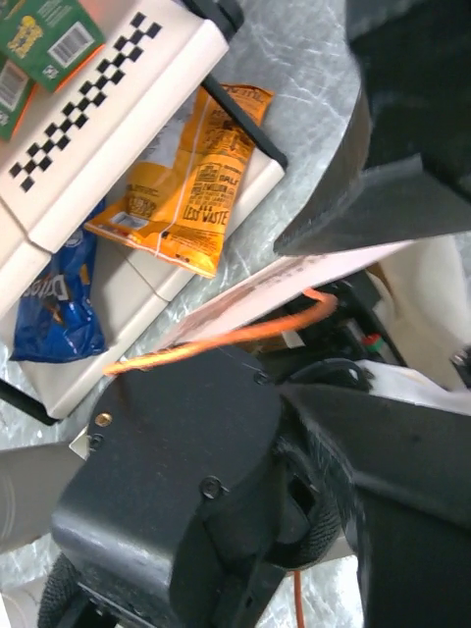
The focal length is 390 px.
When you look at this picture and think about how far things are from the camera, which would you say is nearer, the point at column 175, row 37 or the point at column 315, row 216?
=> point at column 315, row 216
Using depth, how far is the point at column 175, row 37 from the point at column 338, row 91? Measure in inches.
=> 10.9
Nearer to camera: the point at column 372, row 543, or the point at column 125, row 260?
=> point at column 372, row 543
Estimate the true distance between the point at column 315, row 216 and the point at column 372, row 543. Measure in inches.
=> 2.9
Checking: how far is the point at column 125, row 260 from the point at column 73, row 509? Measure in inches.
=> 18.9
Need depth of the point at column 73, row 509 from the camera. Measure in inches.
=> 3.5
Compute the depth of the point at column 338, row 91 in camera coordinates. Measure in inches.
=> 19.9
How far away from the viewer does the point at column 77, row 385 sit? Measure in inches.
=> 20.8
